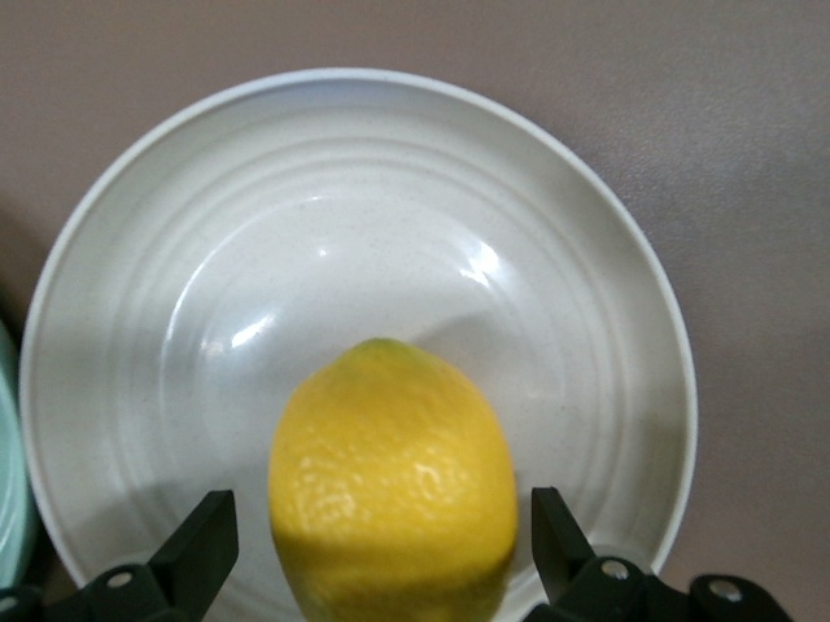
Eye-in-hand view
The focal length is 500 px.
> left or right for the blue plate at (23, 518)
Left.
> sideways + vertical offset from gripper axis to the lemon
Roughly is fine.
Go 0.01 metres right and 0.03 metres up.
